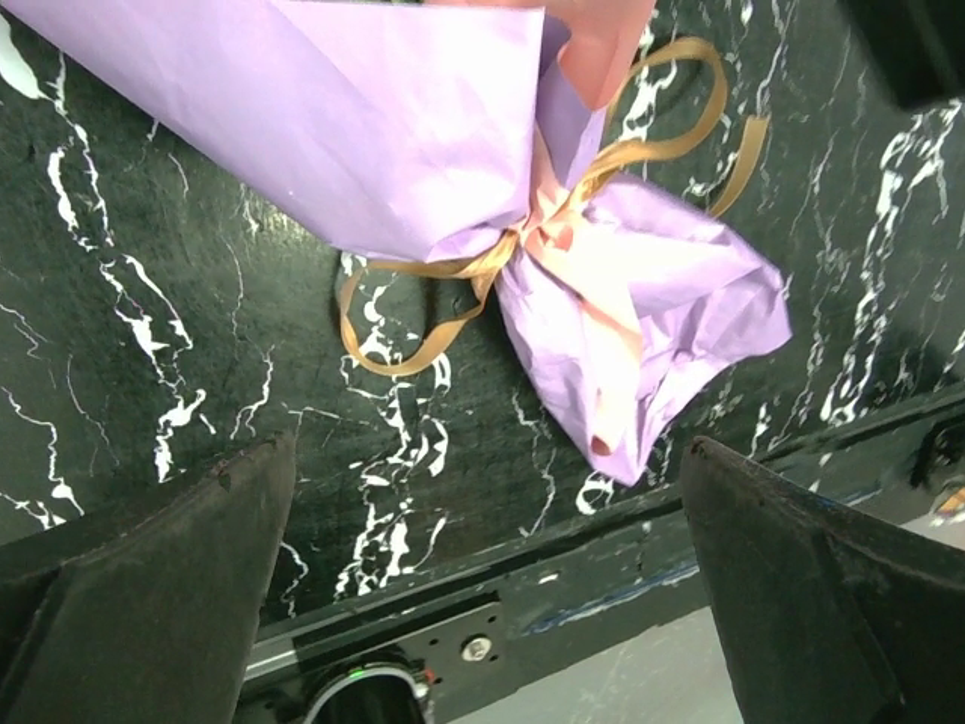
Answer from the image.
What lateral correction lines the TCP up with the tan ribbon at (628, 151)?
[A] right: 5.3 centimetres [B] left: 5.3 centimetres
A
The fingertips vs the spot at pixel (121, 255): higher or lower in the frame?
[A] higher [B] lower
B
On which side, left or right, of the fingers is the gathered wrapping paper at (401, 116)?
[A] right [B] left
B
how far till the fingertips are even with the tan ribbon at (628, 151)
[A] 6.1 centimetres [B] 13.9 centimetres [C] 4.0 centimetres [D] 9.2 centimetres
B
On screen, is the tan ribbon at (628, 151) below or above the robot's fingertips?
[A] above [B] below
A
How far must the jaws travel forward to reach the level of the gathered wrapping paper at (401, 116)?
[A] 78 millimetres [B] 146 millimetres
A
